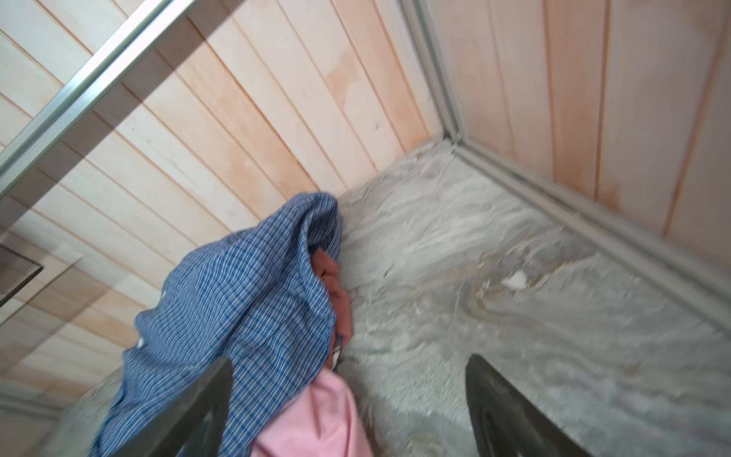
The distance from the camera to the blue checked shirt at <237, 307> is 0.25 metres.
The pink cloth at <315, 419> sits 0.23 metres from the camera.
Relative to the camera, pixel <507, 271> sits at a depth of 0.26 metres.
